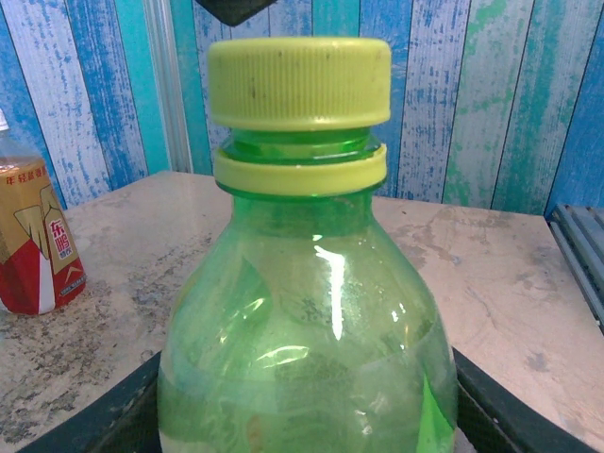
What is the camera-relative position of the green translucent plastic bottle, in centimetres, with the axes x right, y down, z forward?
(0.1, 2.1, 6.4)
